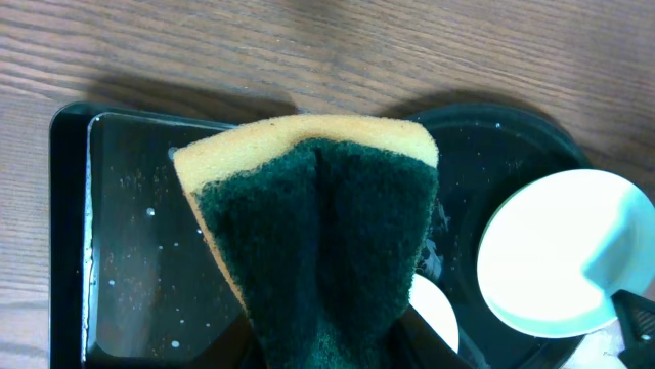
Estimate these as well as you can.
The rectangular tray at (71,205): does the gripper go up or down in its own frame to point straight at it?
Go down.
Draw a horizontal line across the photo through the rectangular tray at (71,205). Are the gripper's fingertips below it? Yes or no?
Yes.
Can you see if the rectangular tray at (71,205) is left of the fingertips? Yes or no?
yes
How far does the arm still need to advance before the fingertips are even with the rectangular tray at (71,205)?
168 mm ahead.
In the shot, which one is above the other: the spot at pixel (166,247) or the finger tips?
In the shot, the spot at pixel (166,247) is above the finger tips.
